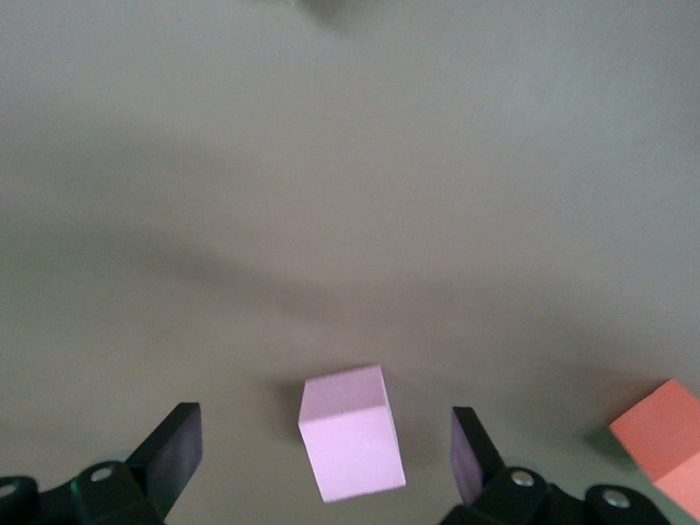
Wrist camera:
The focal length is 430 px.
Input: fingertips to the pink block at pixel <346, 423> under 300 millimeters?
A) Yes
B) No
Output: A
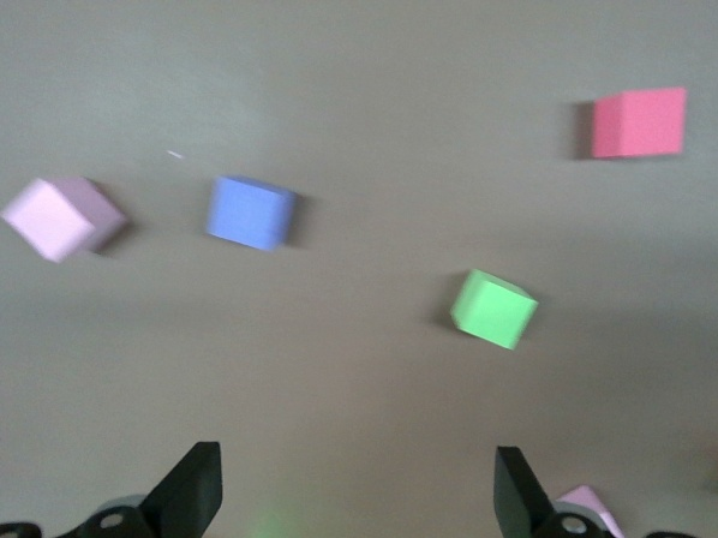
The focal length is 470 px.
Input: fingertips to the pink block at pixel <636, 123> under 640 millimeters?
A) No
B) Yes
Output: B
